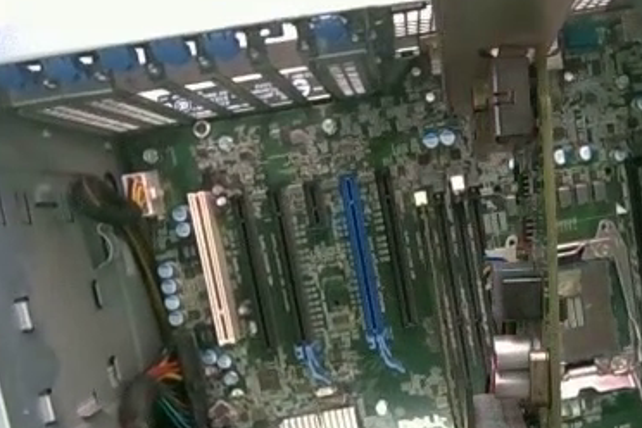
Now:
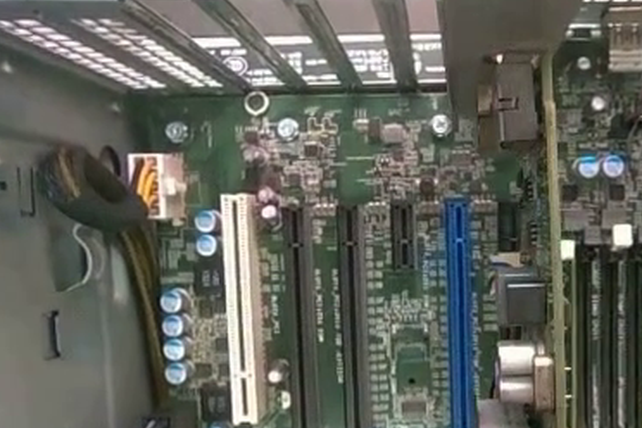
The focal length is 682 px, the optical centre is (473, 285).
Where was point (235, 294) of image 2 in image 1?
[207, 259]
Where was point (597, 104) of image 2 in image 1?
[430, 97]
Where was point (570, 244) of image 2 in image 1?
[422, 193]
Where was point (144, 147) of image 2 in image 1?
[129, 169]
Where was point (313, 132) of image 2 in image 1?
[243, 143]
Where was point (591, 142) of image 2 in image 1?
[433, 123]
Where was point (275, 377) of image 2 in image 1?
[243, 311]
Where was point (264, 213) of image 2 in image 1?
[218, 202]
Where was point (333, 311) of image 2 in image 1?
[276, 263]
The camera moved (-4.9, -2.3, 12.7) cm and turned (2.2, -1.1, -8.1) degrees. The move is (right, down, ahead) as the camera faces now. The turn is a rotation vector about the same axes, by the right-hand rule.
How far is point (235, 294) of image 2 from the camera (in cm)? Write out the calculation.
Match in image 1: (207, 259)
Lens distortion: small
With the camera's turn undone = (207, 259) rotated by (-2.2, 1.1, 8.1) degrees = (227, 249)
Disparity in y = 249 - 294 = -45 px
Pixels from centre = 249 - 285 = -36 px
Depth = (focal length × move down - pixels from centre × move ahead) / disparity = (682 × (-2.3) - (-36) × 12.7) / (-45) = (-1568.6 - (-457.2)) / (-45) = -1111.4 / (-45) = 24.7 cm
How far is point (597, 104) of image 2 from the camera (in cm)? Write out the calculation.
Match in image 1: (430, 97)
Lens distortion: small
With the camera's turn undone = (430, 97) rotated by (-2.2, 1.1, 8.1) degrees = (468, 122)
Disparity in x = 468 - 597 = -129 px
Pixels from centre = 468 - 473 = -5 px
Depth = (focal length × move right - pixels from centre × move ahead) / disparity = (682 × (-4.9) - (-5) × 12.7) / (-129) = (-3341.8 - (-63.5)) / (-129) = -3278.3 / (-129) = 25.4 cm
